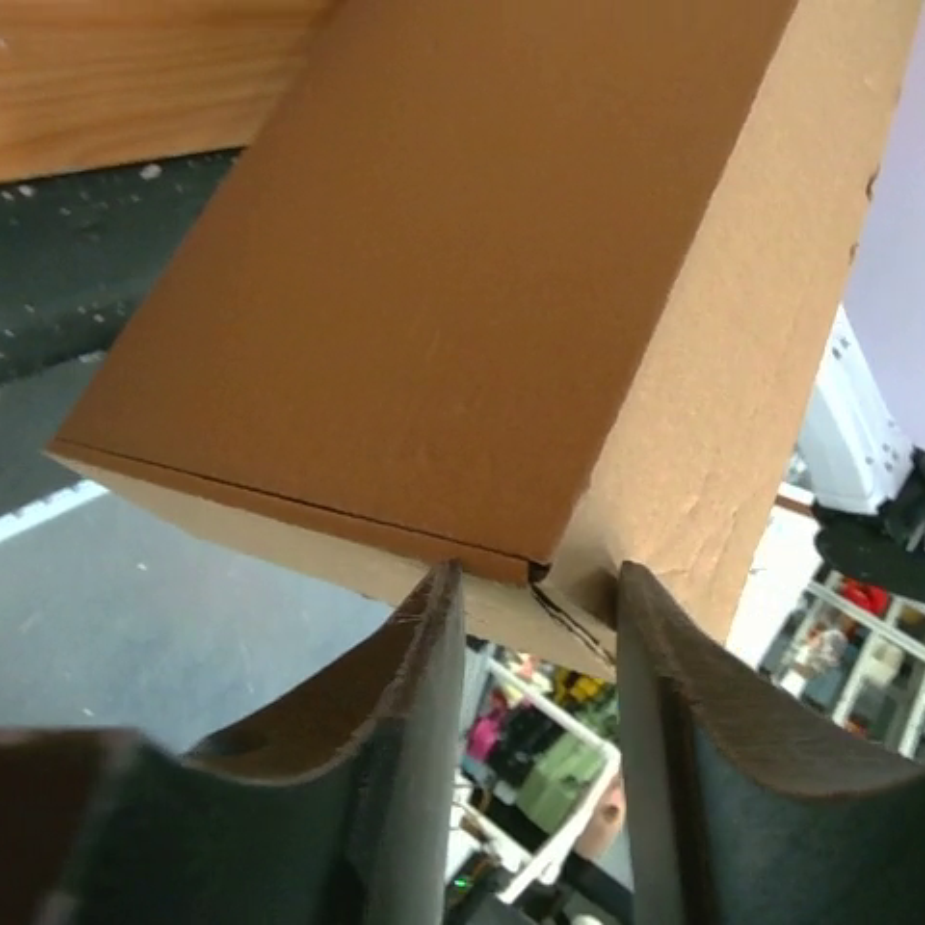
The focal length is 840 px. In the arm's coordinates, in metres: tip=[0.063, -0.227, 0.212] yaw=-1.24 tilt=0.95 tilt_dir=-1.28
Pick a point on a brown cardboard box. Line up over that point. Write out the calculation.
Brown cardboard box: pixel (465, 357)
Going straight down, the gripper lands at: (366, 455)
Gap right in the picture ≈ 0.024 m
Gap up in the picture ≈ 0.012 m
Picture right, in the arm's axes = (cos(yaw), sin(yaw)) = (cos(-1.24), sin(-1.24)) = (0.325, -0.946)
Picture up, in the arm's axes = (-sin(yaw), cos(yaw)) = (0.946, 0.325)
Move = gap right * picture right + gap up * picture up = 0.024 * (0.325, -0.946) + 0.012 * (0.946, 0.325) = (0.019, -0.019) m
New position = tip + move = (0.063, -0.227) + (0.019, -0.019) = (0.082, -0.246) m
Length of the move = sqrt(0.019^2 + (-0.019)^2) = 0.027 m
Lined up already (within 0.02 m)? 0.027 >= 0.02, so no
